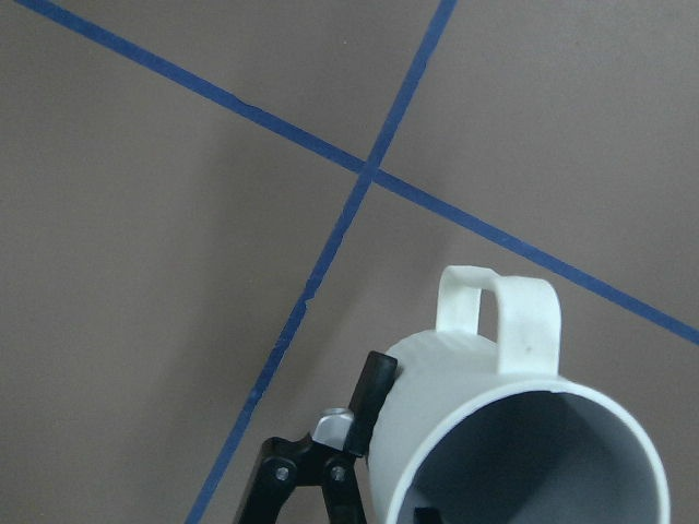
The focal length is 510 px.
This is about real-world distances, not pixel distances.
Q: distance between the spot at pixel x=12, y=185 and the spot at pixel x=353, y=388? Answer: around 274 millimetres
Give me the range from the camera to the spot at pixel x=353, y=388. Answer: around 376 millimetres
I'd like the distance from the camera to the spot at pixel x=106, y=378. Answer: around 369 millimetres
